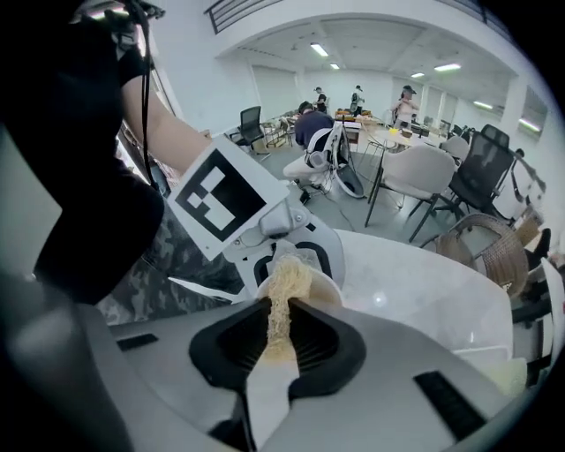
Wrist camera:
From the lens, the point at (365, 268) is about 20.0 cm away.
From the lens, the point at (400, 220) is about 103.3 cm away.
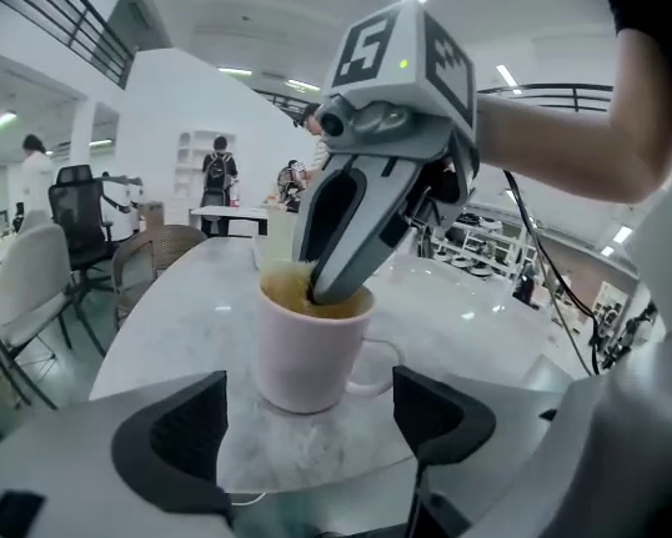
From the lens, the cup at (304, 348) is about 11.2 cm away.
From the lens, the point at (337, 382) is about 12.0 cm away.
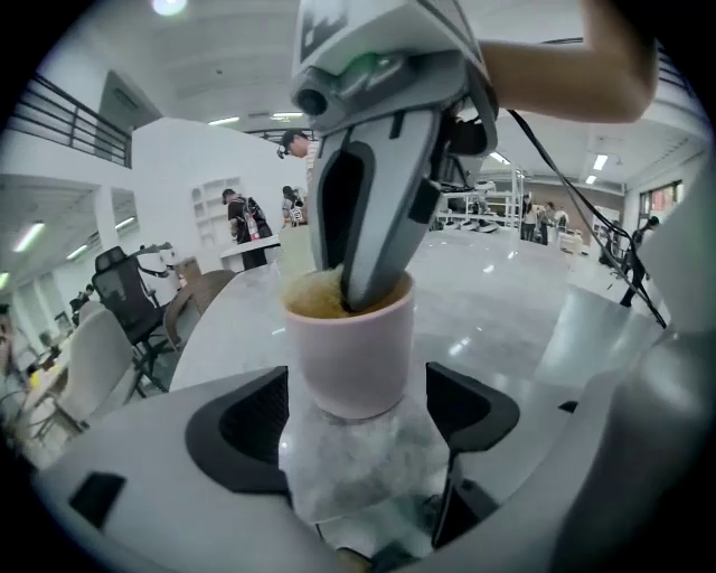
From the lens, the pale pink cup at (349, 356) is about 7.8 cm away.
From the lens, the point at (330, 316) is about 10.9 cm away.
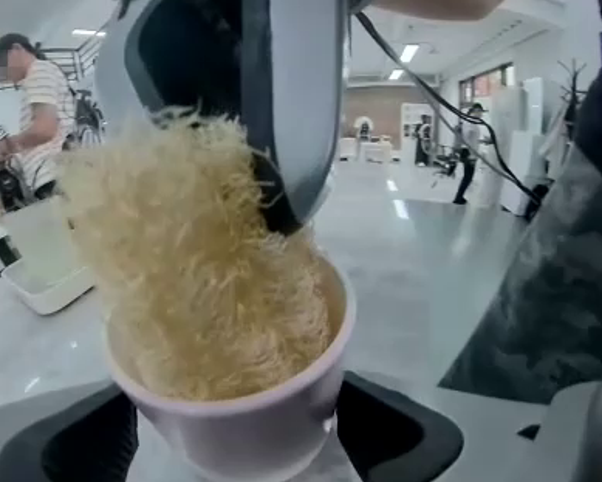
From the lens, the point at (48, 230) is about 17.7 cm away.
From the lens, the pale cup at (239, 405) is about 3.0 cm away.
